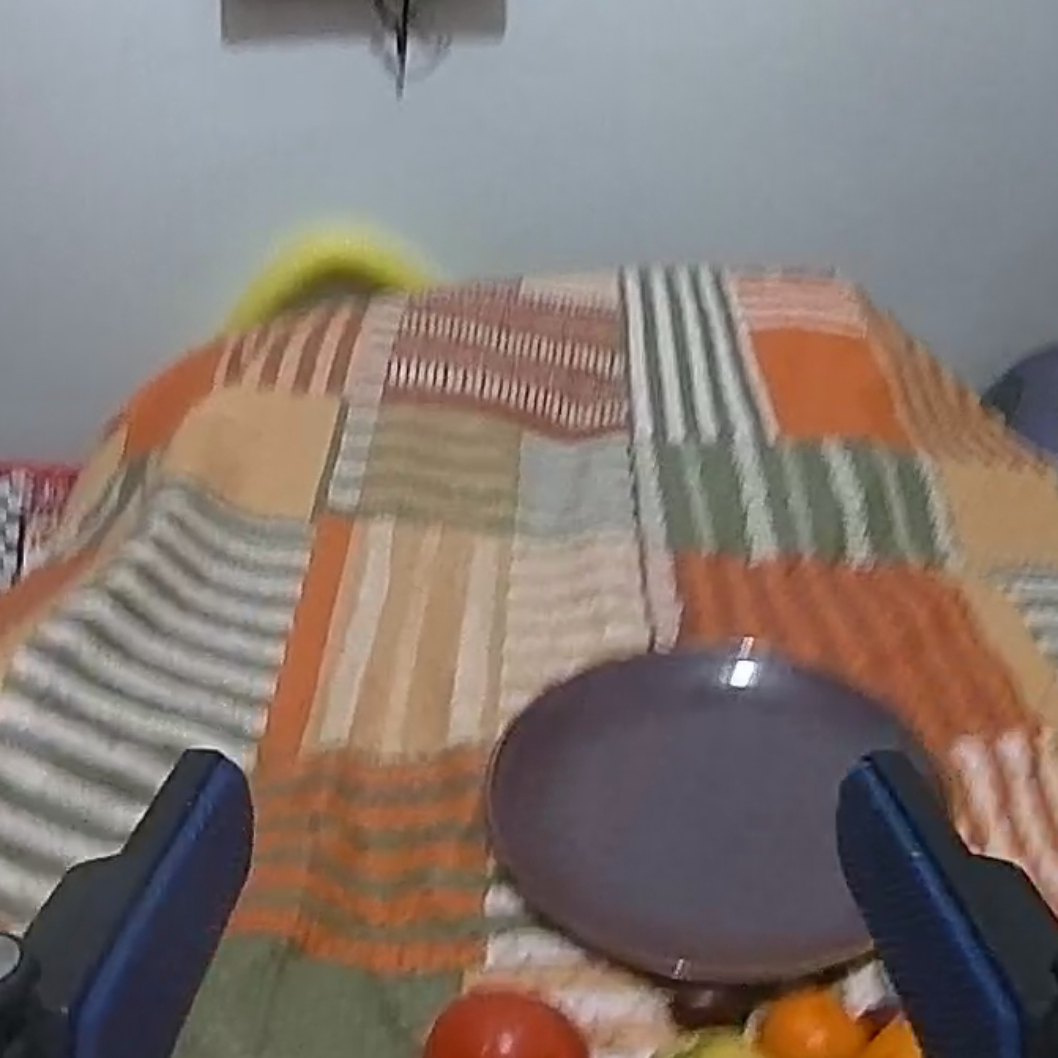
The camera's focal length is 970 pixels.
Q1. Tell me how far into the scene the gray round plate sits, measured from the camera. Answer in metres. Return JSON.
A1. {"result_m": 0.387}

